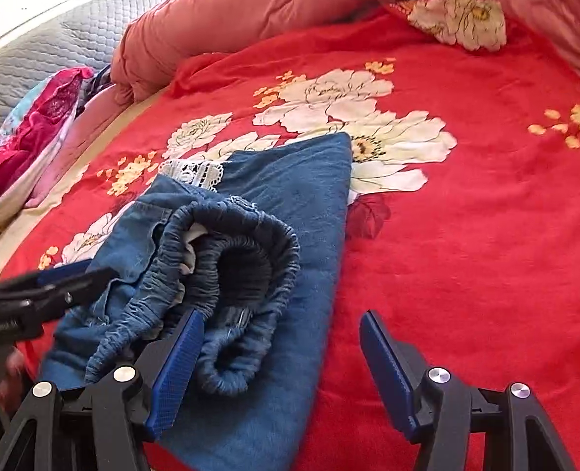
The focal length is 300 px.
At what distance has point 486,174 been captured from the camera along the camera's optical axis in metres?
0.18

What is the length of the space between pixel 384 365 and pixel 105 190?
44.0 centimetres

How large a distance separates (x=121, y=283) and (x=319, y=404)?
13.1 cm

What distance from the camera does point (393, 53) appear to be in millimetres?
378

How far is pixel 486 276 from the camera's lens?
0.13m

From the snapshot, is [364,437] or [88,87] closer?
[364,437]

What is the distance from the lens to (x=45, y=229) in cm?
36.5

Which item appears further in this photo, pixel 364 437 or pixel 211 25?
pixel 211 25

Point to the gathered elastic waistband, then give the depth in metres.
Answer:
(234, 260), 0.143 metres

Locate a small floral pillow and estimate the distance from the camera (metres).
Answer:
[460,20], 0.285 metres

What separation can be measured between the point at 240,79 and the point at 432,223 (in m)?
0.48

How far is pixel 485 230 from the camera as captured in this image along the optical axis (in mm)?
146

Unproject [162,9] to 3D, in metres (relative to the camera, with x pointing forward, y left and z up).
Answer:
(0.594, 0.344, 0.624)

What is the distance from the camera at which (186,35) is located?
0.58 metres

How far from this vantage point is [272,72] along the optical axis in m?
0.48

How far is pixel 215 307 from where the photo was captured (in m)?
0.13

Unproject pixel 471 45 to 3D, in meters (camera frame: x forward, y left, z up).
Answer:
(0.299, -0.254, 0.265)

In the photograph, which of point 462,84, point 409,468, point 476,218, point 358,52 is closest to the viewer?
point 409,468

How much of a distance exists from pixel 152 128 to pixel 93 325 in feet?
1.46
